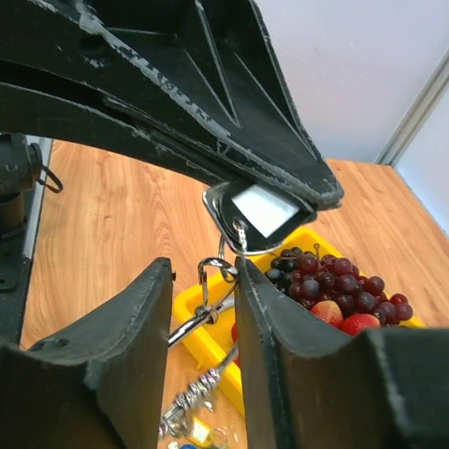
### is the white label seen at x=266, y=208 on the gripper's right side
yep

